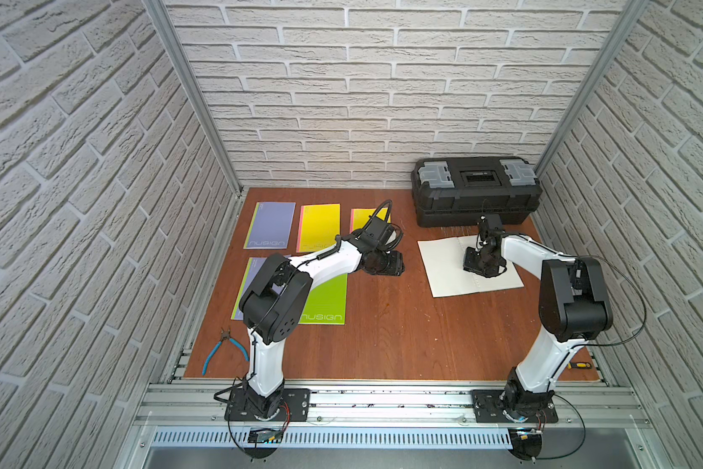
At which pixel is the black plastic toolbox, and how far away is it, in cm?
(455, 191), 99.0 cm
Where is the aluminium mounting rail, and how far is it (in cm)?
(581, 405), 77.2 cm
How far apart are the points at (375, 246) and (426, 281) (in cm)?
31.0
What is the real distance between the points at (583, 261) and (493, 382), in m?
0.457
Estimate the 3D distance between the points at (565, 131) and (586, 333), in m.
0.752
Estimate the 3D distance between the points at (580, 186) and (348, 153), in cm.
78.5
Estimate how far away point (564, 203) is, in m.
1.051
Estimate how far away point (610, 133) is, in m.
0.851
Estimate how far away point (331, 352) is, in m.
0.840
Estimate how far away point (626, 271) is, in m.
0.792
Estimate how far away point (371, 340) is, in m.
0.862
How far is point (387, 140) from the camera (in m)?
1.101
